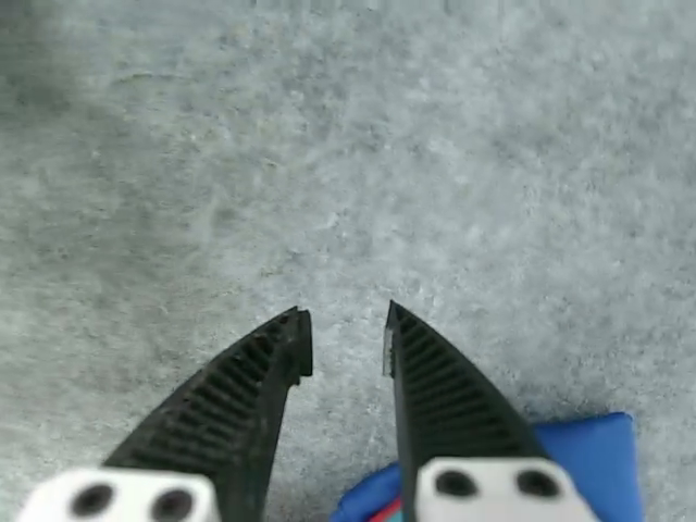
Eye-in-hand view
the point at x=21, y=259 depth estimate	22.0 cm.
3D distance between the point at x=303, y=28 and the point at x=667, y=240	18.2 cm.
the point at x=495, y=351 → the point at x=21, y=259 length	22.1 cm.
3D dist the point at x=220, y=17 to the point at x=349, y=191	8.4 cm.
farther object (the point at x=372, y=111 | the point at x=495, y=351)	The point at x=495, y=351.
